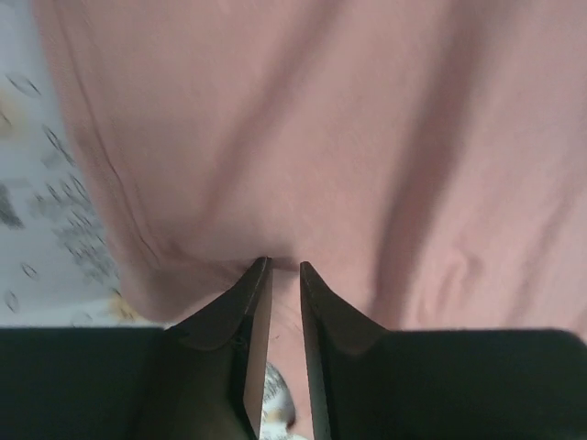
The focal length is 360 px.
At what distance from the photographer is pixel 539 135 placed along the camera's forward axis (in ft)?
0.540

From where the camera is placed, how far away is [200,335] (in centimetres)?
7.2

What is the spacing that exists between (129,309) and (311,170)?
0.091 m

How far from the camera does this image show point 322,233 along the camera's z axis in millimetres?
155

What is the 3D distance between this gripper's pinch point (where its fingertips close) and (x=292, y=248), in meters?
0.010

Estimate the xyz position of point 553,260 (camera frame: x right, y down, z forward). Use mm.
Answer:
(162, 23, 216)

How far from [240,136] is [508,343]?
106 millimetres

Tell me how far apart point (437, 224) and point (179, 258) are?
0.376ft

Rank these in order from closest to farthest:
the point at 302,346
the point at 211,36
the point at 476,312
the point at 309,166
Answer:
the point at 211,36 → the point at 309,166 → the point at 302,346 → the point at 476,312

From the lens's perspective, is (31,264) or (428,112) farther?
(428,112)

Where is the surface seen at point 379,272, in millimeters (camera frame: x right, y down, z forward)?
(45, 24, 175)

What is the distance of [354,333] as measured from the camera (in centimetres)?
7.4

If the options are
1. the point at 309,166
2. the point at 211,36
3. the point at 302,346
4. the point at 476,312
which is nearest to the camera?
the point at 211,36

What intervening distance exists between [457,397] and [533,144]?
0.586 feet

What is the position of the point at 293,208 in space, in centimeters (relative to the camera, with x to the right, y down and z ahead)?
(0.3, -0.6, 14.3)

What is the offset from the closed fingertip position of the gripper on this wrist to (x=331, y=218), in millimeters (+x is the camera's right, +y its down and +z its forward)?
(20, -20, 3)

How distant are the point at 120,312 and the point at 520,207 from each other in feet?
0.647

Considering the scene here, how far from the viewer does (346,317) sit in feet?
0.279

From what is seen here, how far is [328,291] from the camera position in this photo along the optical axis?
10.4cm

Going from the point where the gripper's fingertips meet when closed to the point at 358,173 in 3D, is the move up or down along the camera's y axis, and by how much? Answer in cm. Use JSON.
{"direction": "up", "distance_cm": 3.8}

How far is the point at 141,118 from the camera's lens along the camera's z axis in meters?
0.110

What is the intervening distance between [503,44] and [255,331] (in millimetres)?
136

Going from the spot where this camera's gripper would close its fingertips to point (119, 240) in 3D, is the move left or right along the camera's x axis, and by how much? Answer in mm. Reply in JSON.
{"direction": "left", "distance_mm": 57}

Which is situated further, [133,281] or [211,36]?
[133,281]

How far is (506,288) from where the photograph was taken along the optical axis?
21.7 centimetres

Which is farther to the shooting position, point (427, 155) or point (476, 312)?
point (476, 312)

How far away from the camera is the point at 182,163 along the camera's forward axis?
121 mm
